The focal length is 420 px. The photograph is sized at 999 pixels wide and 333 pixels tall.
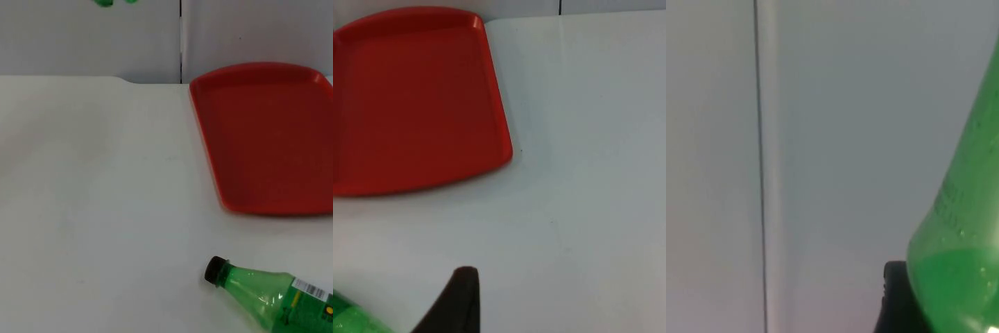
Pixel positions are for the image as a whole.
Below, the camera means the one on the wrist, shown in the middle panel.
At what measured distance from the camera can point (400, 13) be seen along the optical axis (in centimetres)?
70.3

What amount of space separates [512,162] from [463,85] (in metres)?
0.17

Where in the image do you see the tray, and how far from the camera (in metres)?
(405, 98), 0.609 metres

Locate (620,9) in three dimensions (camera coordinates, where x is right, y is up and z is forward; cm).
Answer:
(20.1, 26.0, 72.3)

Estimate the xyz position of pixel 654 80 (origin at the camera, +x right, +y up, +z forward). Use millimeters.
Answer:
(214, 120, 601)

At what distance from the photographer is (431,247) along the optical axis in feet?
1.46

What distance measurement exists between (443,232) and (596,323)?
7.09 inches

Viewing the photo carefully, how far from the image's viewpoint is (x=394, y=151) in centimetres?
54.0

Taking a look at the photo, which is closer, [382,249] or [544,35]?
[382,249]

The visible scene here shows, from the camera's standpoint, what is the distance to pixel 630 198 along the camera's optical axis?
470 mm

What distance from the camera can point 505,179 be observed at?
19.66 inches

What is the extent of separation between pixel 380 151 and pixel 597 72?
324 mm

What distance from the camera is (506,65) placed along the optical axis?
64.6 cm

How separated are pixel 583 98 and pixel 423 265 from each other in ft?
1.02

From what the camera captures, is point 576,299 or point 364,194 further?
point 364,194

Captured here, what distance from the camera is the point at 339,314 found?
1.145 ft

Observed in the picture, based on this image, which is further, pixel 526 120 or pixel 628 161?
pixel 526 120

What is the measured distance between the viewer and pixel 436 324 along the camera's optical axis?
0.08 meters
